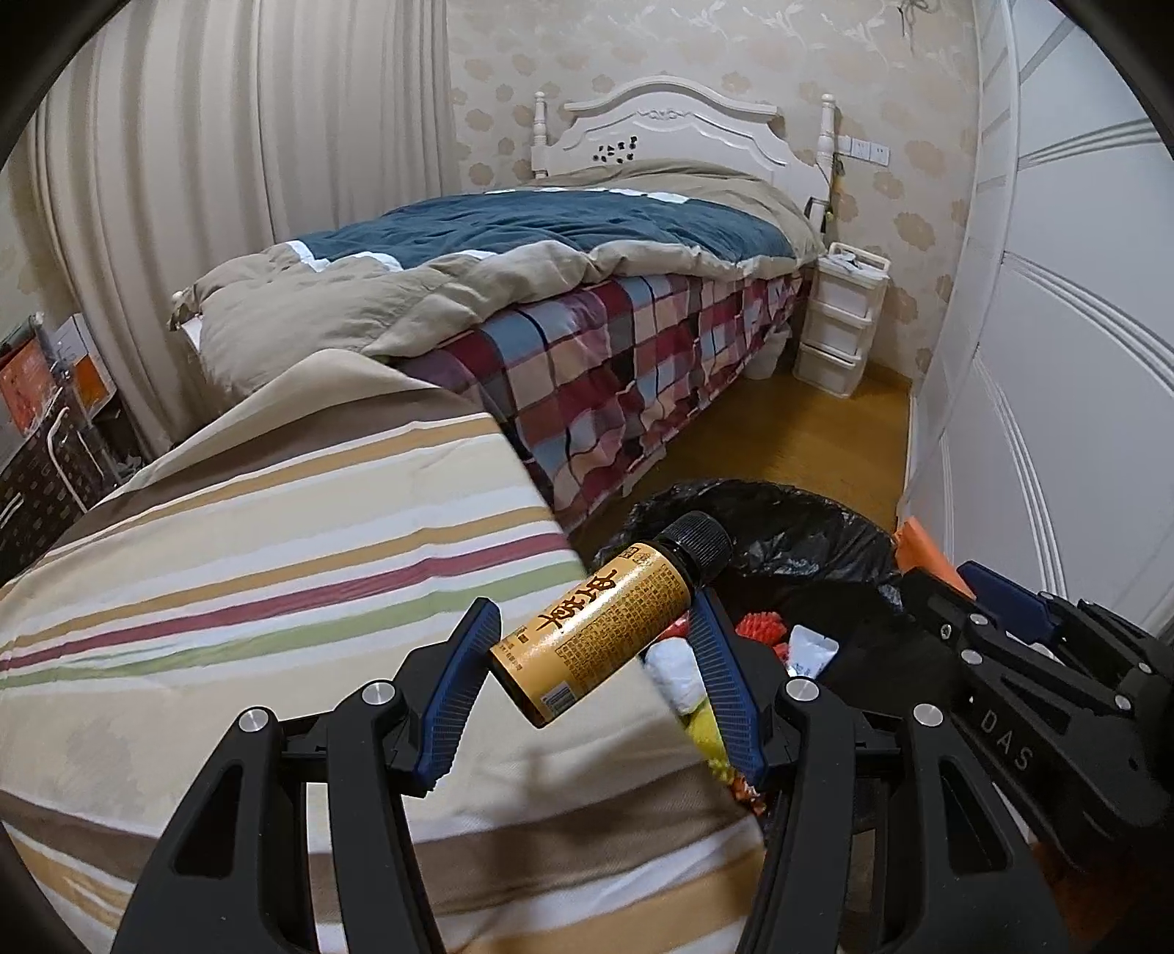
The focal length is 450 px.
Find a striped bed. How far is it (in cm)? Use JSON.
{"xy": [257, 573], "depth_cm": 18.7}
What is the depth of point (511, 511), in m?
0.224
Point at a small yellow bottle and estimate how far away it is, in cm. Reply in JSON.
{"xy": [599, 635], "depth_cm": 9.8}
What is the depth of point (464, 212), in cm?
111.6
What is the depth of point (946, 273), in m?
1.244
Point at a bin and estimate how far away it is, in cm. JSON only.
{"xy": [793, 529], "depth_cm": 34.0}
